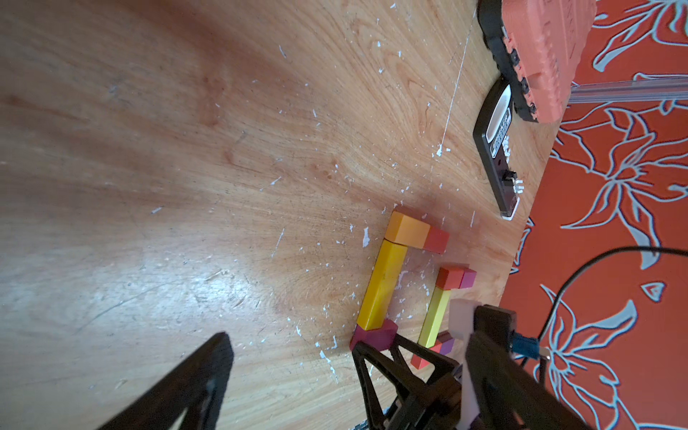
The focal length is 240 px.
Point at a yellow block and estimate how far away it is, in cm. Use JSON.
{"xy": [392, 253], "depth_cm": 25.5}
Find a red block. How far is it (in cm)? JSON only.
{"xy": [378, 338], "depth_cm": 27.0}
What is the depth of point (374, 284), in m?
0.255
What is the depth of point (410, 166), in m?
0.260
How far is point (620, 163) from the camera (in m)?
0.616
